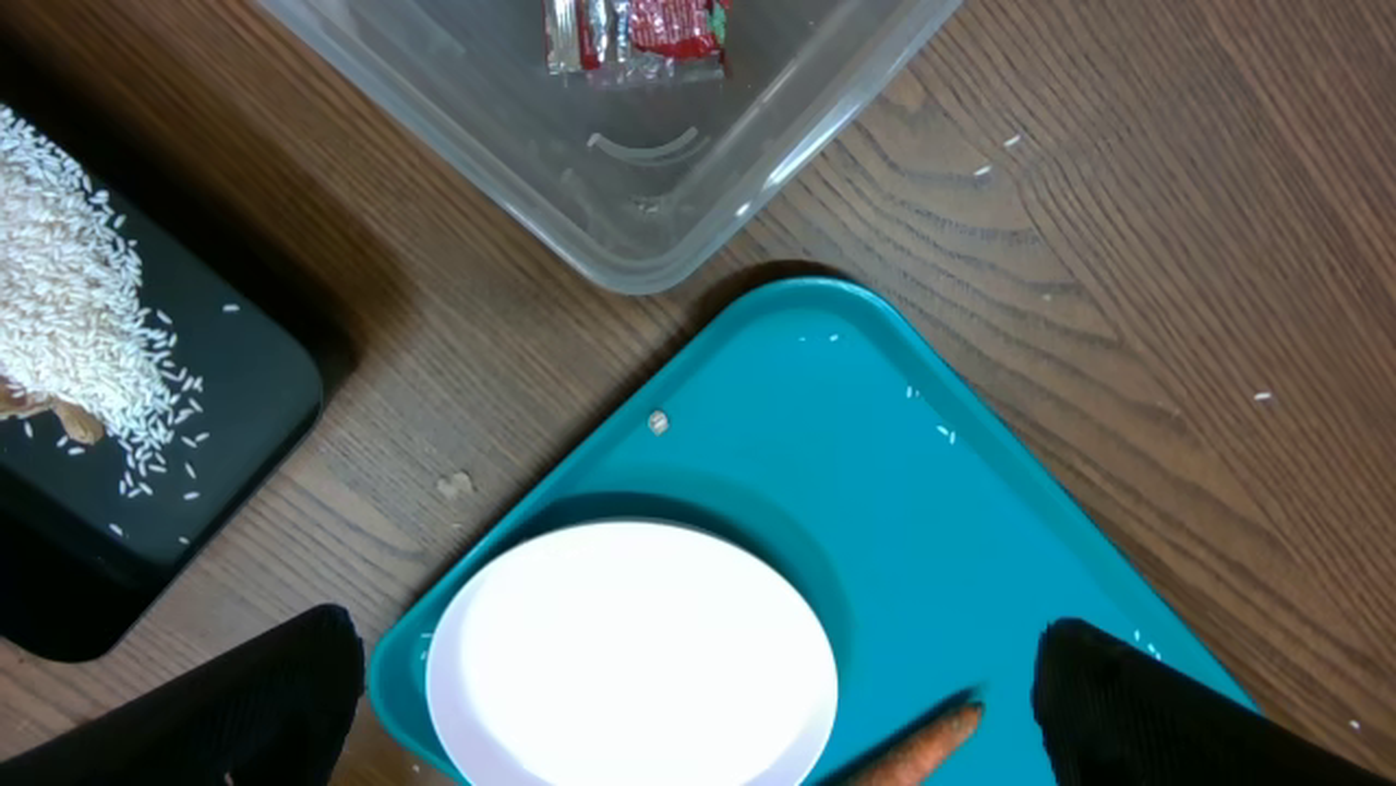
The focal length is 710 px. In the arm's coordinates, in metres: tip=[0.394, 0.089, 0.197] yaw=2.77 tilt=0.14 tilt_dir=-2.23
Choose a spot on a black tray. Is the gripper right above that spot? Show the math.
Black tray: pixel (83, 575)
Spot straight below the gripper: (677, 321)
Offset right in the image ~ -0.263 m
Offset up in the image ~ -0.113 m
Image right, in the arm's axes = (cos(yaw), sin(yaw)) = (cos(2.77), sin(2.77)) = (-0.932, 0.363)
Image up, in the arm's axes = (-sin(yaw), cos(yaw)) = (-0.363, -0.932)
Move = offset right * image right + offset up * image up = -0.263 * (-0.932, 0.363) + (-0.113) * (-0.363, -0.932) = (0.286, 0.010) m
Goal = tip + move = (0.394, 0.089) + (0.286, 0.010) = (0.680, 0.099) m
Distance to move = sqrt(0.286**2 + 0.010**2) = 0.286 m
Lined up (within 0.02 m)? 0.286 >= 0.02, so no
